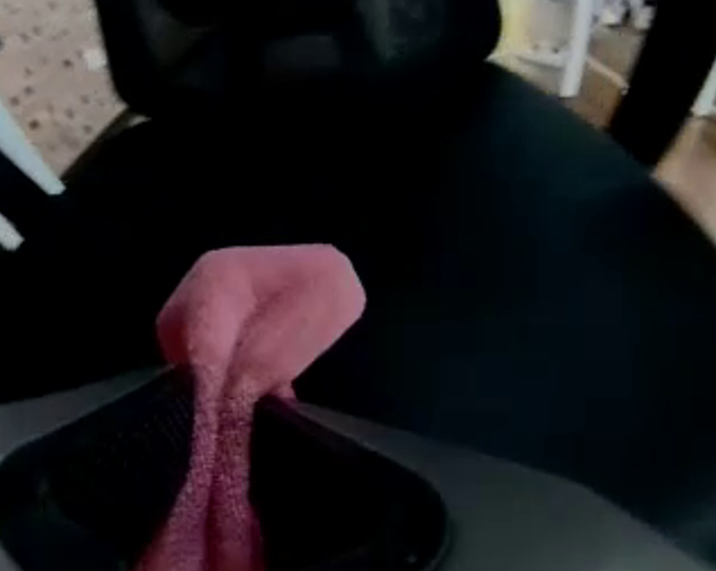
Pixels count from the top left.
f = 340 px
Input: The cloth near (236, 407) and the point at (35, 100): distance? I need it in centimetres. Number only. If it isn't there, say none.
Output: 142.9
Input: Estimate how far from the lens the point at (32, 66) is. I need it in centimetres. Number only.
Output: 66.0
